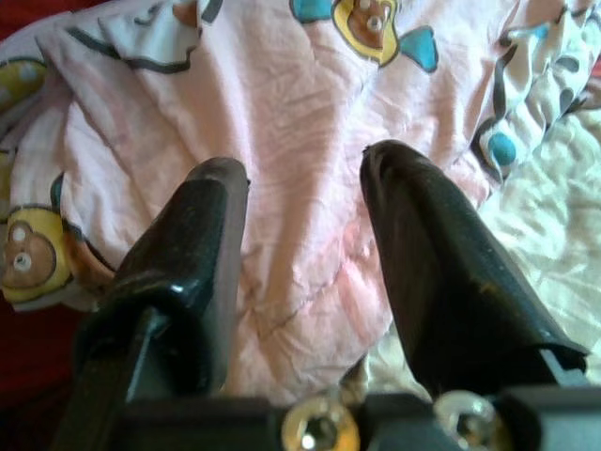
The spot at (432, 84) is farther from the camera than the spot at (451, 231) by 10 inches.
The spot at (122, 65) is farther from the camera than the spot at (241, 327) by 2 inches.
The spot at (498, 52) is farther from the camera than the spot at (133, 51) by 2 inches.
The distance separating the spot at (451, 231) and the spot at (432, 84) is roughly 12 inches.
The distance between the lens and the spot at (467, 109) is 13 inches.
Measured in 3D, the distance from the spot at (467, 109) to the spot at (122, 65) is 11 inches.
